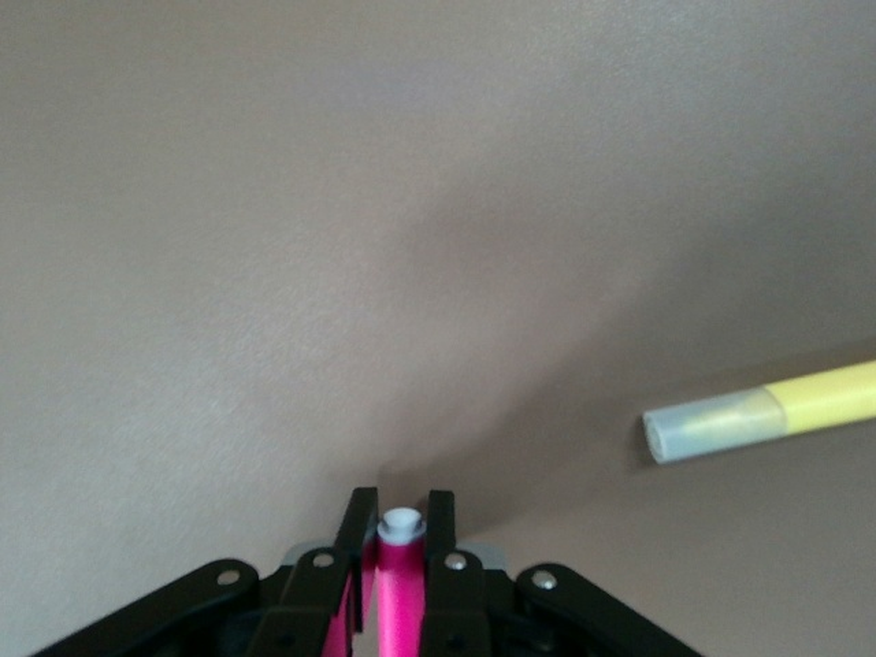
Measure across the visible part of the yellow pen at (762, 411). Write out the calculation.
True size ≈ 1.6 cm
Edge pixels: (757, 386), (768, 440)
Size in the image = √((768 - 757)² + (440 - 386)²) = 55 px
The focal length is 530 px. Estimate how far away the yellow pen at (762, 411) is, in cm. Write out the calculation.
Distance = focal length · true size / size in the image = 530 · 1.6 / 55 = 15.4 cm
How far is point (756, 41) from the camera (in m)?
0.154
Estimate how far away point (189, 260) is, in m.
0.165
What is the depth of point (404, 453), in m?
0.167
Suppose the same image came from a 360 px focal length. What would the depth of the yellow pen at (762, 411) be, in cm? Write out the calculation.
Distance = focal length · true size / size in the image = 360 · 1.6 / 55 = 10.5 cm
